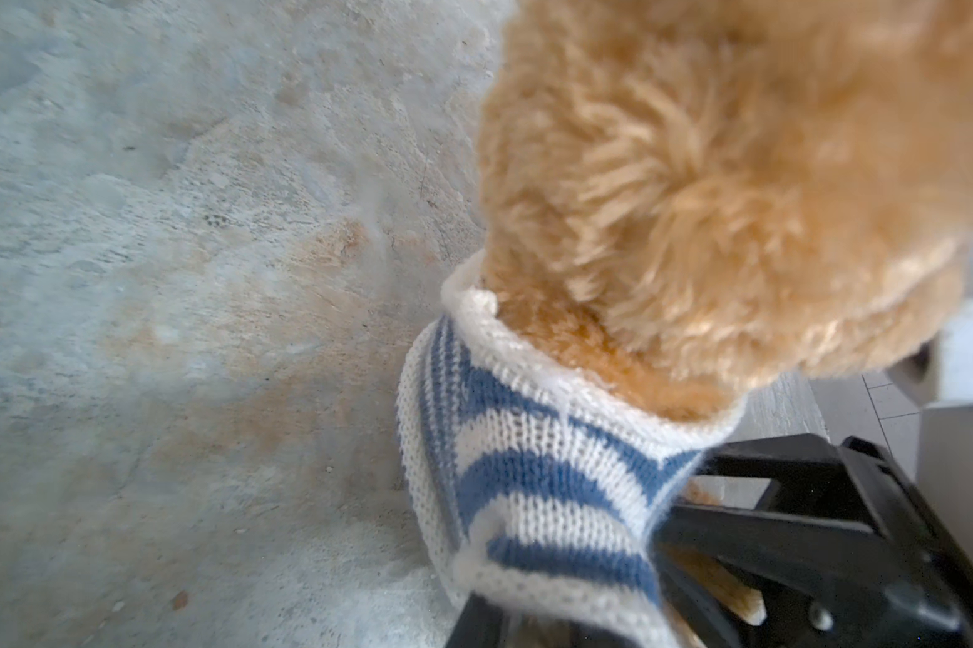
> Am I, at my fingertips, closer than 2 cm to the blue-and-white striped knit sweater at <547, 547>?
No
> What's the distance between the gripper's fingertips and the plush at <768, 120>? [cm] No need to be exact.
9 cm
